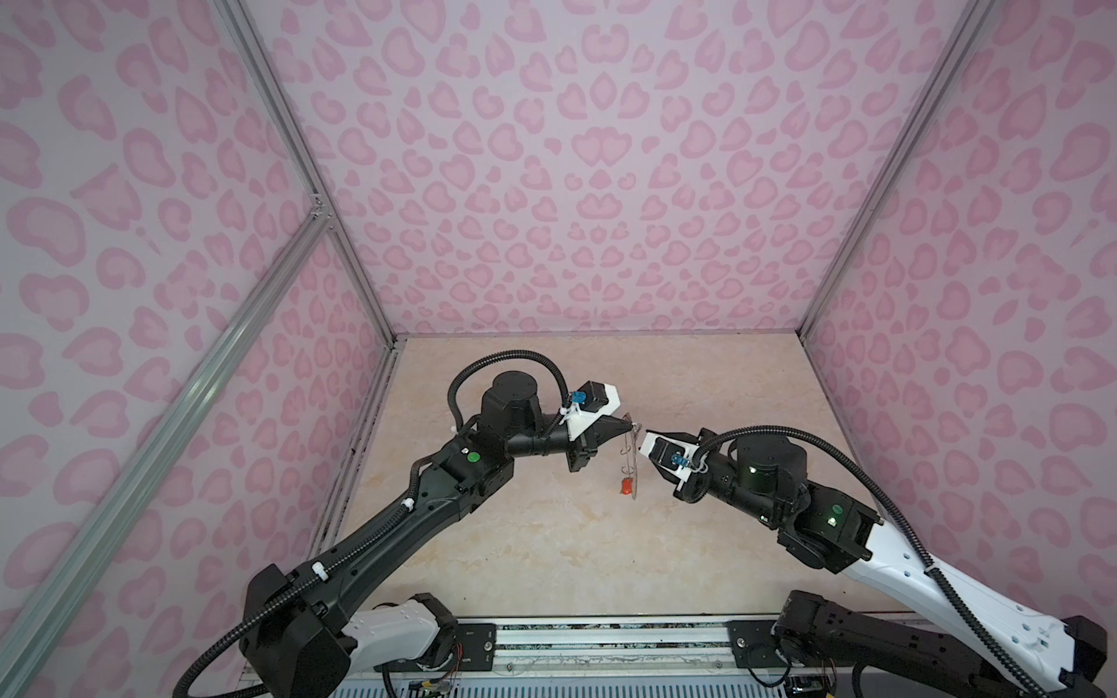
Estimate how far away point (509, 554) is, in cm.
85.4
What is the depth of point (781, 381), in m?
1.13
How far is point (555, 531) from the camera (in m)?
0.88
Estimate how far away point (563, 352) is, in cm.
119.0
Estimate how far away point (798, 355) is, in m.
1.19
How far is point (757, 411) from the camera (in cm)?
106.3
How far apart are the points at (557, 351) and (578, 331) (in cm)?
10.9
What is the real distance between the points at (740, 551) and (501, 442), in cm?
58.2
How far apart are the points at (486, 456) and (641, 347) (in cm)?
74.1
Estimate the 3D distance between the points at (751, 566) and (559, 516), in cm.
38.5
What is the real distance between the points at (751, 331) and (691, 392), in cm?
31.3
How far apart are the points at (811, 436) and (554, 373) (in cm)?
29.1
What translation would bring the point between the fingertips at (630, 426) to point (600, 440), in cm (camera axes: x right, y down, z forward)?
-4.6, 2.0, -0.6
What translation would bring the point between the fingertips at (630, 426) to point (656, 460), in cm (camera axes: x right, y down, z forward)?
3.2, 4.4, -3.7
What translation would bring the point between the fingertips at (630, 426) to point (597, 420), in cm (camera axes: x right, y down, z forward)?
-5.5, -1.9, -8.7
